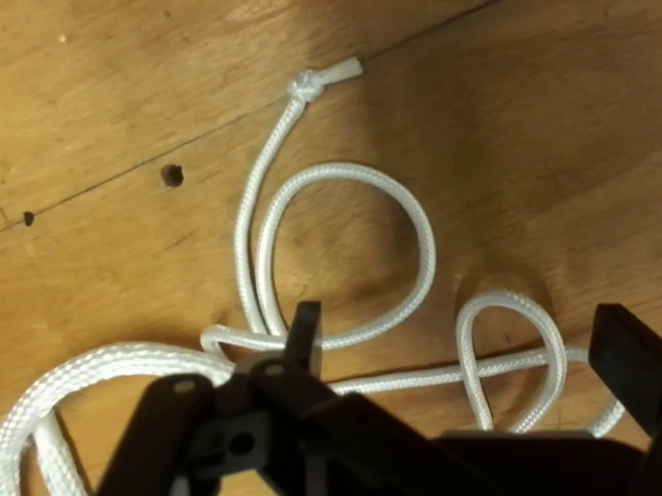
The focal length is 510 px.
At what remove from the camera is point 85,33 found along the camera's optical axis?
19.9 cm

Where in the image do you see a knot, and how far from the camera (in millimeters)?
[305,85], 185 millimeters

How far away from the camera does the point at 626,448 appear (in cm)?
9.0

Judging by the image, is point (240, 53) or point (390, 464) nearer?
point (390, 464)

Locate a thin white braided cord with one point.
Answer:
(428,255)

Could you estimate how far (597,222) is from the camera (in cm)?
18.4

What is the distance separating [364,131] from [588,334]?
0.120 metres

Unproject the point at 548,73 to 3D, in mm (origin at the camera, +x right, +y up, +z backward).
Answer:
(76, 61, -173)

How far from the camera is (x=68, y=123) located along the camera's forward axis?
0.692 feet

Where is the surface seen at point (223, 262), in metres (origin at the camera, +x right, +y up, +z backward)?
(-0.045, -0.006, -0.216)

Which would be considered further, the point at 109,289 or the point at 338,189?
the point at 109,289

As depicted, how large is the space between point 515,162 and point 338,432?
13.4 centimetres

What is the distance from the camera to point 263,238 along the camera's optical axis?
20.7cm

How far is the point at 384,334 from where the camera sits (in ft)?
0.695

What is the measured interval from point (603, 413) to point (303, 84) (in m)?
0.178

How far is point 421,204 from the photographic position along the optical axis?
0.637 ft

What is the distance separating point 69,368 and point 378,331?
5.21 inches

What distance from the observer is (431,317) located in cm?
20.7

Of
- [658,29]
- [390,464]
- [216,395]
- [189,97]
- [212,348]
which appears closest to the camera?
[390,464]
